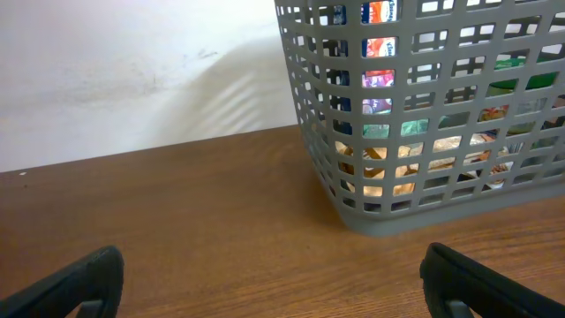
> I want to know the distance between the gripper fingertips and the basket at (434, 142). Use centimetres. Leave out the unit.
21.0
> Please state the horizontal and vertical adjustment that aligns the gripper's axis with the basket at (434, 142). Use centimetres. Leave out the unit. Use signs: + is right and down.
(13.3, 2.4)
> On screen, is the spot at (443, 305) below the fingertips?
yes
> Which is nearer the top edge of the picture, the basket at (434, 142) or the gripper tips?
the basket at (434, 142)
